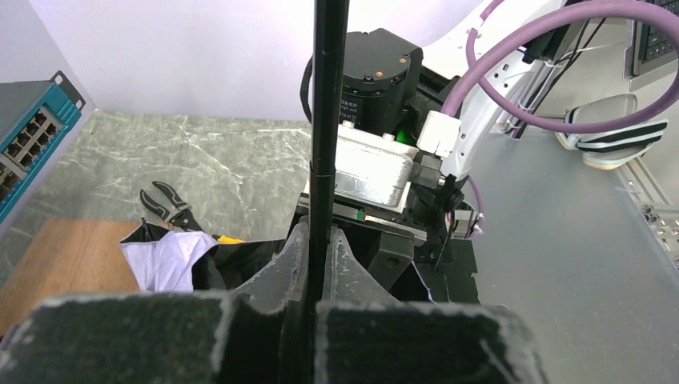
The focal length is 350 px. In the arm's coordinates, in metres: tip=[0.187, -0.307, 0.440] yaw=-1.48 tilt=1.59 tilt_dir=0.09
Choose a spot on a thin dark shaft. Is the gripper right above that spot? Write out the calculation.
Thin dark shaft: at (331, 24)
Going straight down, the gripper lands: below the picture
Gap right in the picture ≈ 0.003 m
Gap up in the picture ≈ -0.012 m (measured in the arm's xy plane; from this camera angle, the point appears above the landing spot)
Picture right, in the arm's axes = (cos(yaw), sin(yaw)) = (cos(-1.48), sin(-1.48)) = (0.091, -0.996)
Picture up, in the arm's axes = (-sin(yaw), cos(yaw)) = (0.996, 0.091)
Move = gap right · picture right + gap up · picture up = 0.003 · (0.091, -0.996) + (-0.012) · (0.996, 0.091) = (-0.012, -0.004) m
Target = tip + move = (0.187, -0.307) + (-0.012, -0.004) = (0.175, -0.311) m
Length of the move = √((-0.012)² + (-0.004)²) = 0.013 m
Lined up (within 0.02 m)? 0.013 < 0.02, so yes
